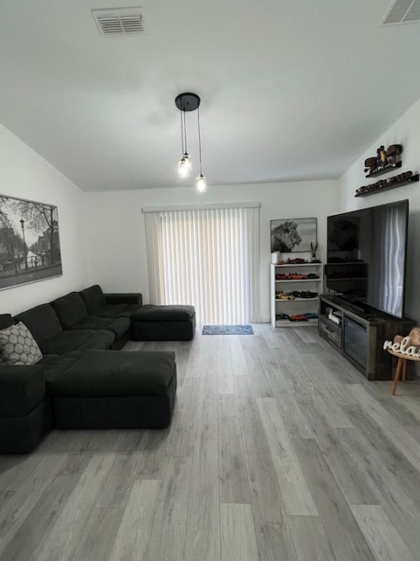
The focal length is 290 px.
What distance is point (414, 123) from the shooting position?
3031 mm

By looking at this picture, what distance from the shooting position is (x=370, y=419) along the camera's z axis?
7.88ft

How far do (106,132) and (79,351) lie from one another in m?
2.49

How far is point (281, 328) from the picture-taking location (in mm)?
4981

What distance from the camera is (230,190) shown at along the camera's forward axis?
5.10 metres

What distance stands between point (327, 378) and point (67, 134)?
398 cm

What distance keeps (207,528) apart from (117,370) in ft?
4.09

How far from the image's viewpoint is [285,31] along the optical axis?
83.3 inches

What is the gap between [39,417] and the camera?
82.9 inches

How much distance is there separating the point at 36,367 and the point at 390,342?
10.4ft

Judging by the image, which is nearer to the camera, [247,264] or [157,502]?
[157,502]

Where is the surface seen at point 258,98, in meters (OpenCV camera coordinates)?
(0.46, -1.78, 2.84)

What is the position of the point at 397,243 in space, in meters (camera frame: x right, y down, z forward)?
(1.77, -0.35, 2.85)

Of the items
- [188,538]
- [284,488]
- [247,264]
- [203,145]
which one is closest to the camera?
[188,538]

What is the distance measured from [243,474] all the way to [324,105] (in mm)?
3337

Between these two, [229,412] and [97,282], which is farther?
[97,282]

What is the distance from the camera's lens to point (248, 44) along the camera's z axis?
2.19 meters

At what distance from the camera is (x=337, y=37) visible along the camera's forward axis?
2.18 metres

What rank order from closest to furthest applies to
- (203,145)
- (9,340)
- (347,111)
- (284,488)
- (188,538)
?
(188,538) → (284,488) → (9,340) → (347,111) → (203,145)

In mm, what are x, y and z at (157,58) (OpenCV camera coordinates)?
(-419, -1749, 2238)

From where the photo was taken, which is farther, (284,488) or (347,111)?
(347,111)

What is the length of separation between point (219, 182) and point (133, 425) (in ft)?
12.9

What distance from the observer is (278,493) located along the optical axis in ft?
5.60
